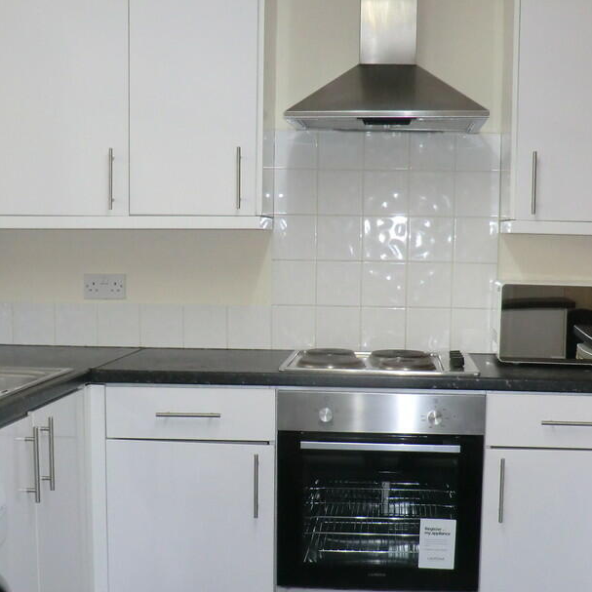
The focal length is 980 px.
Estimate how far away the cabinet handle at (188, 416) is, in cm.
281.4
